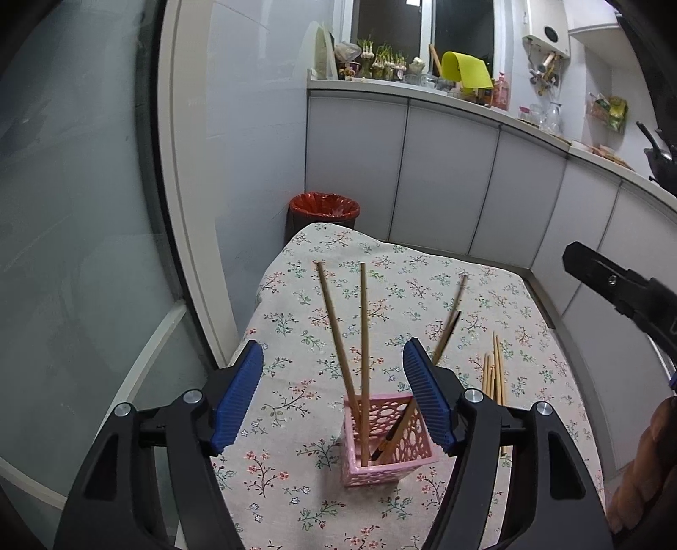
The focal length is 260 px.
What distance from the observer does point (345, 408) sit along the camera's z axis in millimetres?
213

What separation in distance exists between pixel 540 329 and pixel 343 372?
49.6 centimetres

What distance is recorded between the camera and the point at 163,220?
20.0 cm

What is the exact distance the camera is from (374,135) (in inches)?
35.90

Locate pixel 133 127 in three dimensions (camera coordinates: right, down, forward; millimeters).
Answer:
(-168, -128, 141)

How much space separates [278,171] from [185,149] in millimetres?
619

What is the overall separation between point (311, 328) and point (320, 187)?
818 mm

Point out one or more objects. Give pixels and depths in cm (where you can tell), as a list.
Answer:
- pink basket (387, 461)
- flowered tabletop (296, 423): 28.5 cm

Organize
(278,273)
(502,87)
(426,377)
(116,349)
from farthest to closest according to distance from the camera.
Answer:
1. (502,87)
2. (278,273)
3. (116,349)
4. (426,377)

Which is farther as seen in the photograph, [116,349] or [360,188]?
[360,188]

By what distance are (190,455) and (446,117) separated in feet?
3.69

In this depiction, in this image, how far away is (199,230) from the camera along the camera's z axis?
9.96 inches

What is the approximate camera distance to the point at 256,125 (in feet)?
1.82

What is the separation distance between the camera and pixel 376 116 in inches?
34.02

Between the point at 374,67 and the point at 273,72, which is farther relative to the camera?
the point at 374,67

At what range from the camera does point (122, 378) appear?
6.50 inches

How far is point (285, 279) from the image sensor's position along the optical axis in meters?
0.47

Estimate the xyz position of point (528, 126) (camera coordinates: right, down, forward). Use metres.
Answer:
(0.809, -0.637, 0.713)
